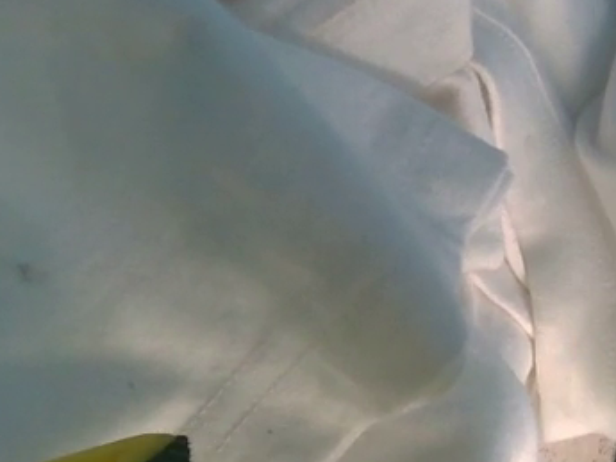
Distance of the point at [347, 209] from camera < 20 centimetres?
yes
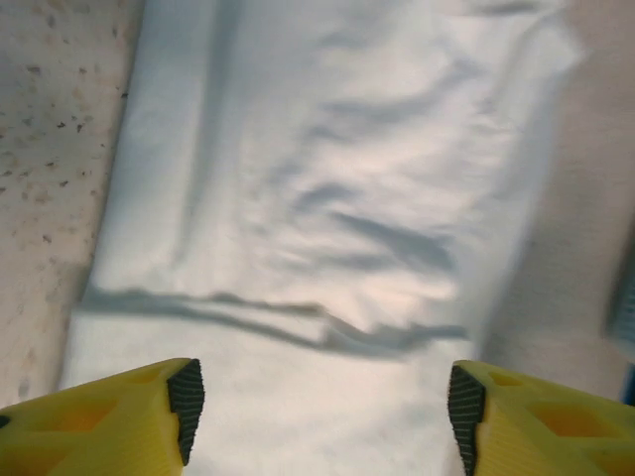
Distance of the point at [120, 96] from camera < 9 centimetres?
no
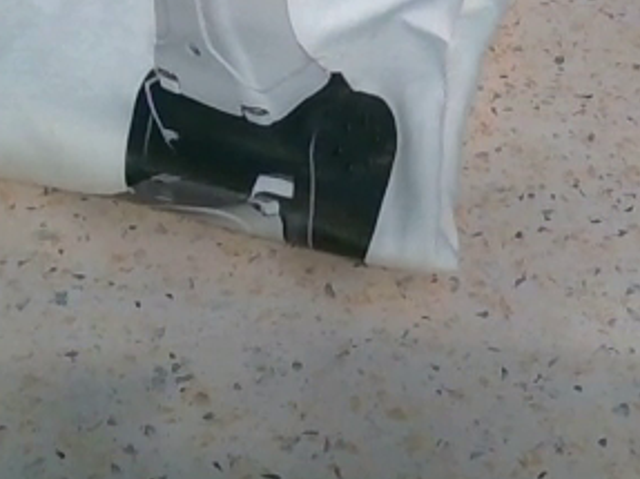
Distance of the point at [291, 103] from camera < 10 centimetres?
no
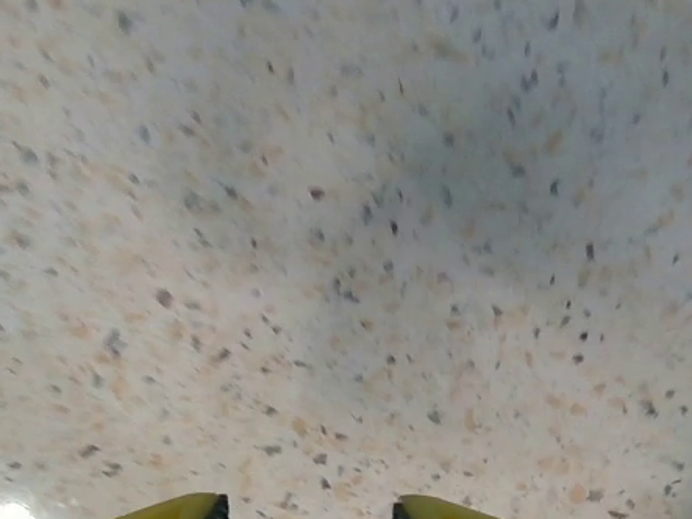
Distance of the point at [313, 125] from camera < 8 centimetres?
no
